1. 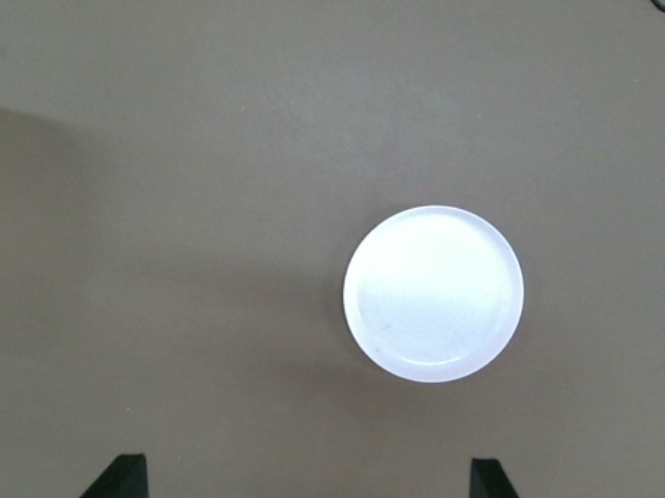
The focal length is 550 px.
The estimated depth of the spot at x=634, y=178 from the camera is 21.9 inches.
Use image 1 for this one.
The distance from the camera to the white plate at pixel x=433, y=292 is 22.5 inches.
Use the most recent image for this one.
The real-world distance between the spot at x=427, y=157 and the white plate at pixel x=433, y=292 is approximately 5.5 inches.
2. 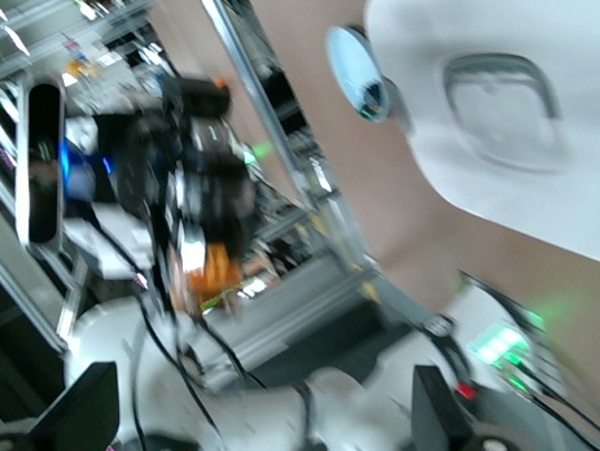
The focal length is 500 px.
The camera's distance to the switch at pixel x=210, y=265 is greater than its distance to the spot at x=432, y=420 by 7.2 inches.
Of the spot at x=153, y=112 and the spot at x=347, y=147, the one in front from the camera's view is the spot at x=153, y=112.
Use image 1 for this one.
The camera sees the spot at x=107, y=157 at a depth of 22.8 inches.
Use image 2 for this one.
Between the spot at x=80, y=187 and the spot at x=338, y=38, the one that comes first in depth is the spot at x=80, y=187.
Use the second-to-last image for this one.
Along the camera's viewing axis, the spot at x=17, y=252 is 23.4 inches out.
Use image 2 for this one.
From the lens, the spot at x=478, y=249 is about 34.9 inches away.
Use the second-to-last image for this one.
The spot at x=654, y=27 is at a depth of 21.3 inches.
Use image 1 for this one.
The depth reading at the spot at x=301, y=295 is 23.0 inches.
